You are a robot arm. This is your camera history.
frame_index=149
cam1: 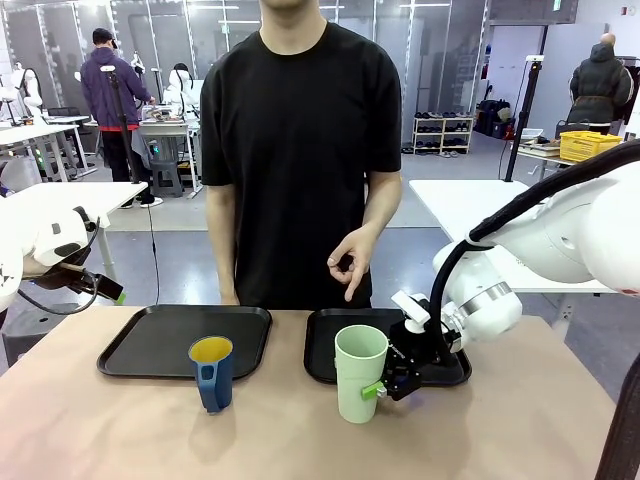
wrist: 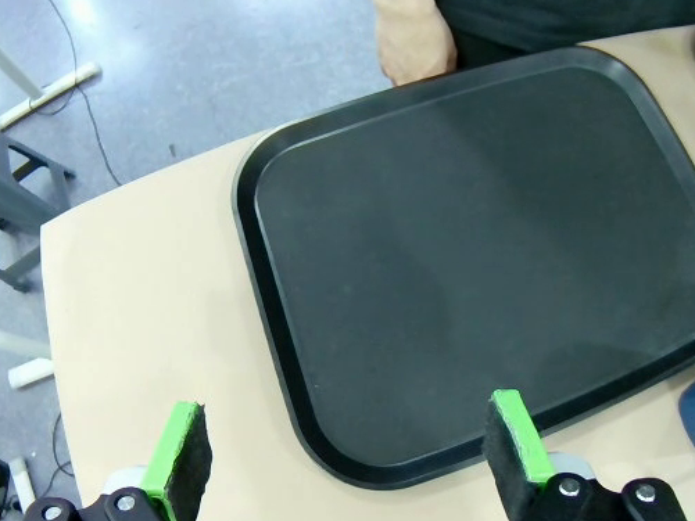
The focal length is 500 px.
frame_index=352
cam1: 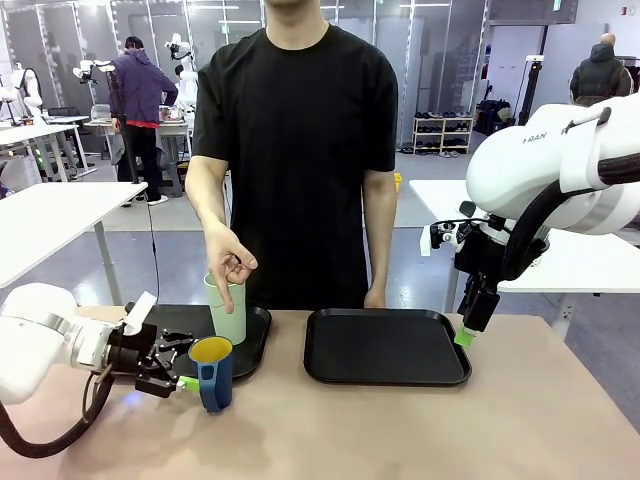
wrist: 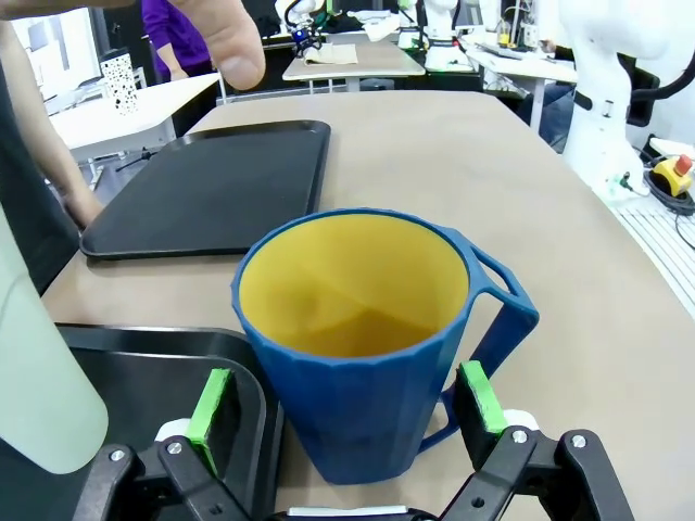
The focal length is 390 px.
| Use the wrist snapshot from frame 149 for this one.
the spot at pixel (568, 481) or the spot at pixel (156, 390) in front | The spot at pixel (568, 481) |
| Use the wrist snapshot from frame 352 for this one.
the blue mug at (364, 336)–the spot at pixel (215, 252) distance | 20 cm |
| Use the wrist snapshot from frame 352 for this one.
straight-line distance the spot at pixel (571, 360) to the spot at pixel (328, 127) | 46 cm |
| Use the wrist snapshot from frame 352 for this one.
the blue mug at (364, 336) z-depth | 19 cm |
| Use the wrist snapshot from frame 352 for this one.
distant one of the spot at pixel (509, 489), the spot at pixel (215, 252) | The spot at pixel (215, 252) |
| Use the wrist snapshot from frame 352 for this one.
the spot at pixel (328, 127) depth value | 55 cm |
